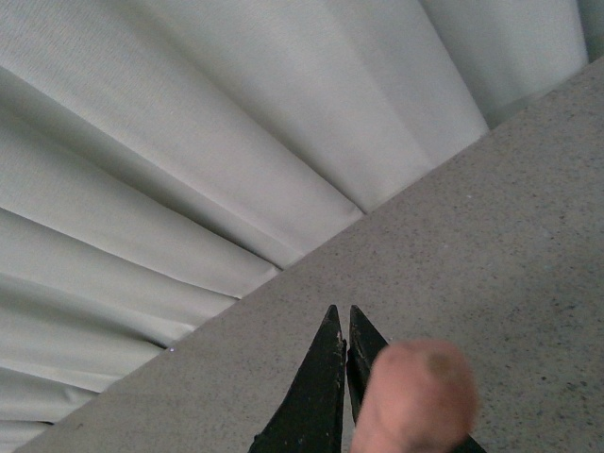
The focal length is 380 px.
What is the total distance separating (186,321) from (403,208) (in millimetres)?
360

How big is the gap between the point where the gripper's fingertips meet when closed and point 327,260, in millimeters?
368

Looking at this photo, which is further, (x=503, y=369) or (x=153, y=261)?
(x=153, y=261)

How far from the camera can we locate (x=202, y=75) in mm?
318

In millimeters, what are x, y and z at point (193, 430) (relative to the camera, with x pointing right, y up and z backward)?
(-143, -263, -490)

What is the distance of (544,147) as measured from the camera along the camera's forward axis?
355mm

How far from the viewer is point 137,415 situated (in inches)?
22.98

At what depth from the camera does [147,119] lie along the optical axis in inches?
12.13

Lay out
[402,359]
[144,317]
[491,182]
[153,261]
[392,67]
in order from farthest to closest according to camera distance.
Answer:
[144,317] → [153,261] → [491,182] → [392,67] → [402,359]

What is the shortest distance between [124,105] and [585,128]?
40.1 centimetres

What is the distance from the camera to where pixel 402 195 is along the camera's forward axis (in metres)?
0.437

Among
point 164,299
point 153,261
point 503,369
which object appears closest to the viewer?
point 503,369

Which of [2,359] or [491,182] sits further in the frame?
[2,359]

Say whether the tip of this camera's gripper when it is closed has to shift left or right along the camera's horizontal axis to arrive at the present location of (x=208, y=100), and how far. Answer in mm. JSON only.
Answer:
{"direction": "left", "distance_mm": 88}

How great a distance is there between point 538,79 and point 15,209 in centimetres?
52.2

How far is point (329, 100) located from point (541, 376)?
0.285m

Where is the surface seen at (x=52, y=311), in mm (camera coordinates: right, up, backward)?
(-351, -113, -522)

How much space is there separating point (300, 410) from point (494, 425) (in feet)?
0.951

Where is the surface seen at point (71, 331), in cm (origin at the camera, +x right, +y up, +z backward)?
(-33.9, -14.7, -54.5)

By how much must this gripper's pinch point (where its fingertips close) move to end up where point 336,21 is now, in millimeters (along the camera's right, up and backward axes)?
(18, 184, -186)

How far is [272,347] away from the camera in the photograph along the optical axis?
0.465m

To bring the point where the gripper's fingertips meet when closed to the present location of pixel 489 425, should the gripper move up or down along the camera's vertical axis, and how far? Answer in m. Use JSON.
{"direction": "down", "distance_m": 0.126}

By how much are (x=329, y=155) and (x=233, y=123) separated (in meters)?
0.118

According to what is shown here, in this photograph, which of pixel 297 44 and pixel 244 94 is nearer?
pixel 297 44

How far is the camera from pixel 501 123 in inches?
16.37

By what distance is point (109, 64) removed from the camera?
27.5cm

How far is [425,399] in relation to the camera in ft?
0.211
